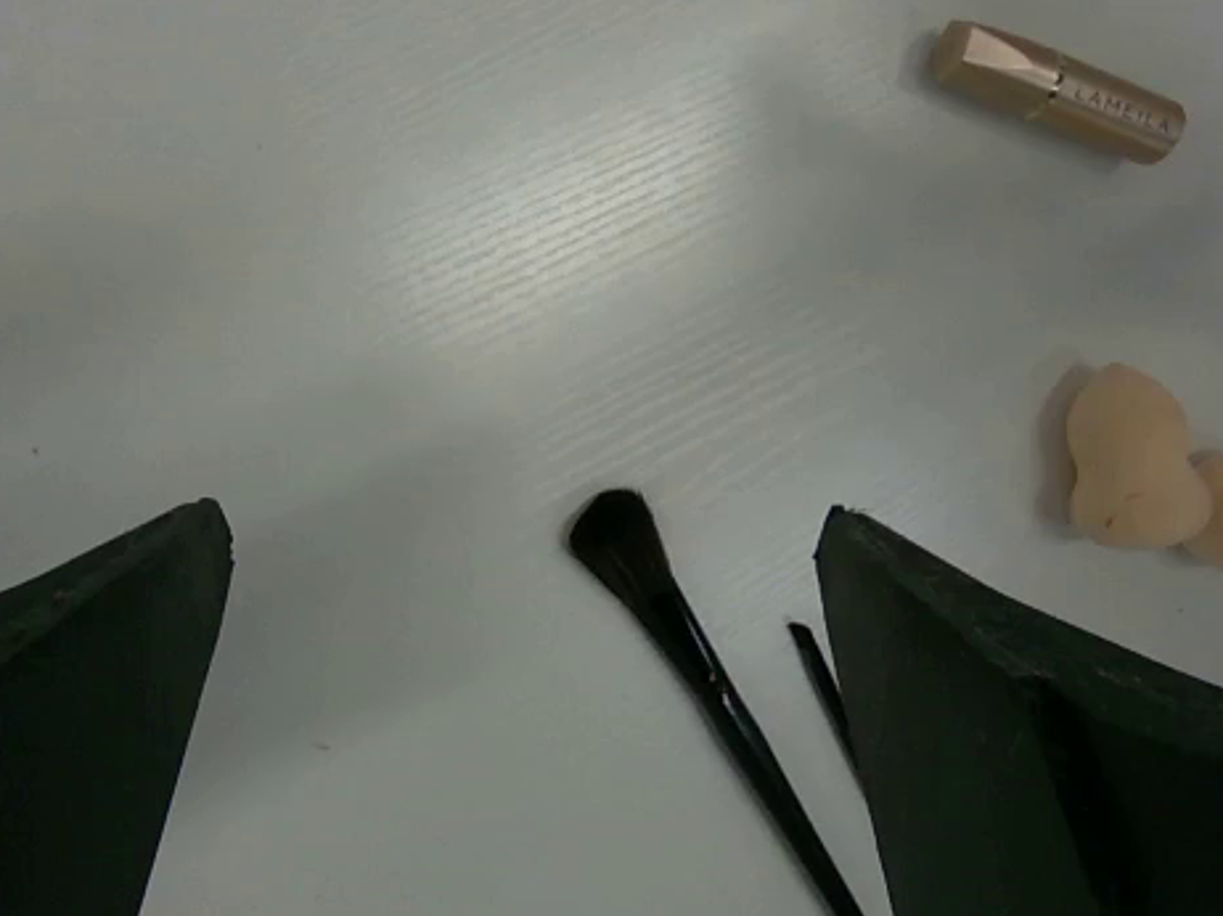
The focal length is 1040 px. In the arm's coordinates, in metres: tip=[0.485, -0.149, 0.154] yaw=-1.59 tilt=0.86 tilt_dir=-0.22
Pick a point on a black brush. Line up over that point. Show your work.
Black brush: at (615, 536)
Going straight down, the gripper lands at: (427, 450)
Gap right in the image ~ 0.051 m
Gap up in the image ~ -0.025 m
Image right, in the arm's axes = (cos(yaw), sin(yaw)) = (cos(-1.59), sin(-1.59)) = (-0.019, -1.000)
Image up, in the arm's axes = (-sin(yaw), cos(yaw)) = (1.000, -0.019)
Move = gap right * image right + gap up * image up = 0.051 * (-0.019, -1.000) + (-0.025) * (1.000, -0.019) = (-0.026, -0.051) m
New position = tip + move = (0.485, -0.149) + (-0.026, -0.051) = (0.459, -0.200) m
Distance to move = sqrt((-0.026)**2 + (-0.051)**2) = 0.057 m
Lined up to begin with (within 0.02 m)? 0.057 >= 0.02, so no
